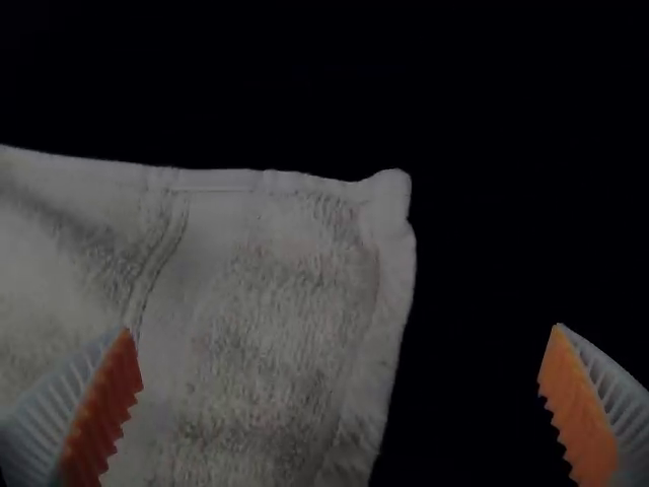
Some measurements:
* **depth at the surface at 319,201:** 7.3 inches
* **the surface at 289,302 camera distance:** 6.9 inches
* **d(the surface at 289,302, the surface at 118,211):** 3.1 inches
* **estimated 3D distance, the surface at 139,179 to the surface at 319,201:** 2.9 inches
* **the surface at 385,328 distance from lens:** 6.4 inches
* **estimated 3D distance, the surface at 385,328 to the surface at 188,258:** 2.8 inches
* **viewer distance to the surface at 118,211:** 7.8 inches
